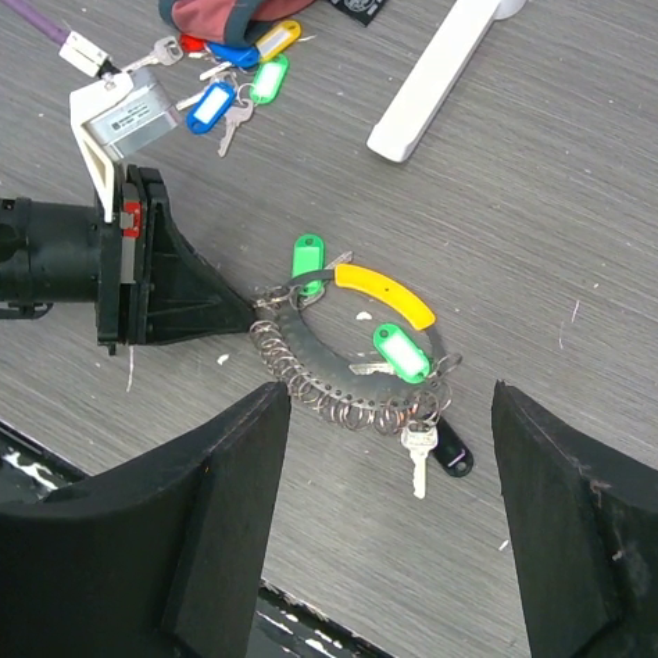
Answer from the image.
Sideways direction for the green tag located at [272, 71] to reach alignment with the gripper, in image terms: right.
To line up with the bare silver key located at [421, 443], the gripper should sidestep right.
